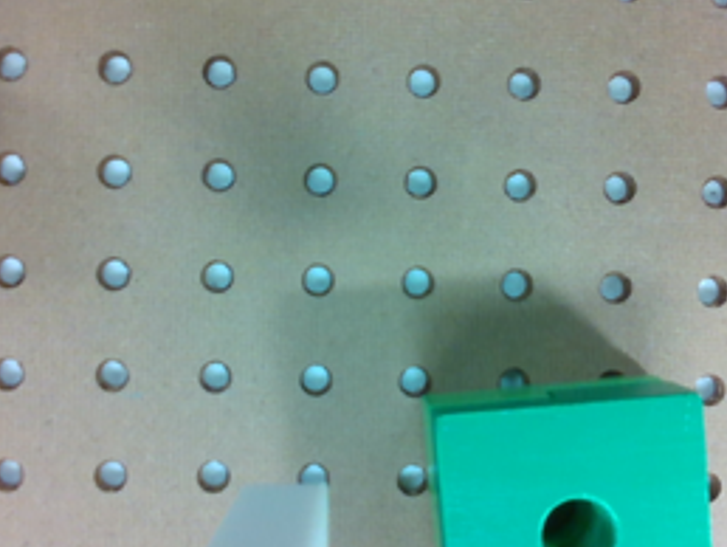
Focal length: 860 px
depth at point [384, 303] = 220 mm.
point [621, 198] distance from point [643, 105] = 24 mm.
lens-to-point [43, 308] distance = 217 mm.
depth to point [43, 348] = 218 mm.
